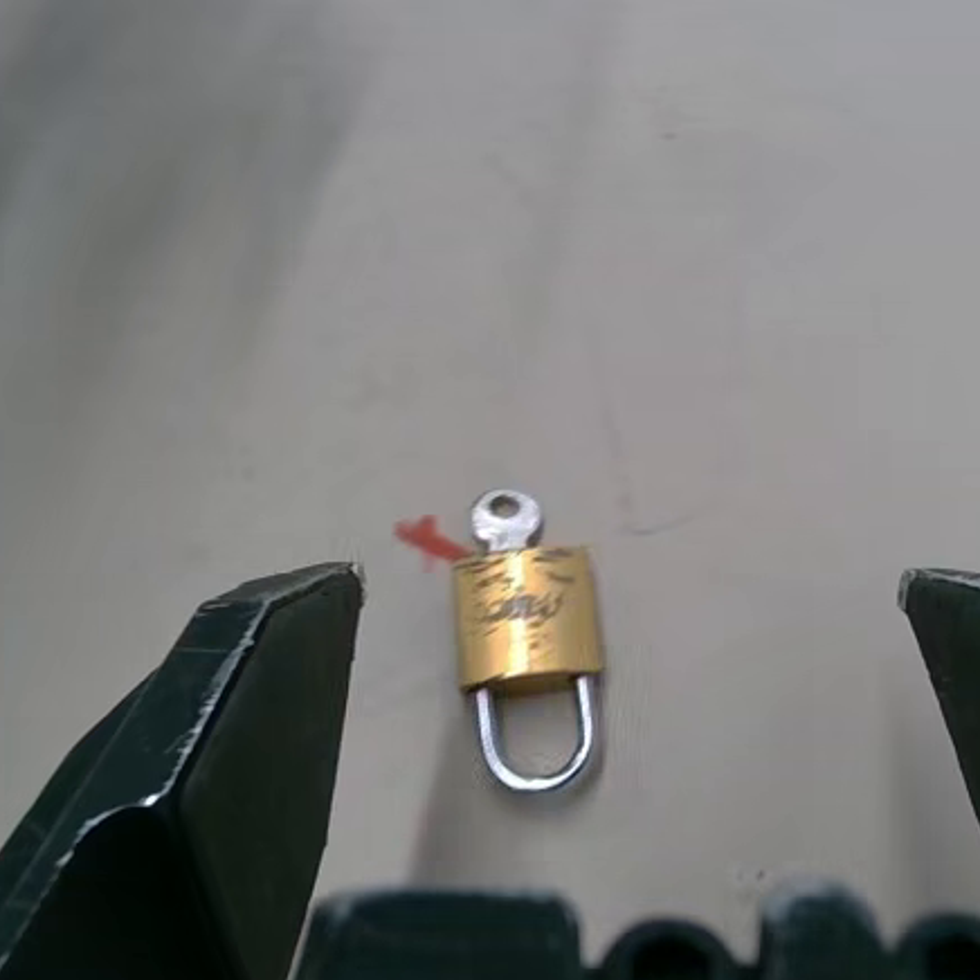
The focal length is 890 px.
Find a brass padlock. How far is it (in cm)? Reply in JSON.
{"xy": [527, 625], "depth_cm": 14.0}
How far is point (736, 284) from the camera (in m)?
0.181
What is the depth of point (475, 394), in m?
0.167
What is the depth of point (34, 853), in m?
0.055
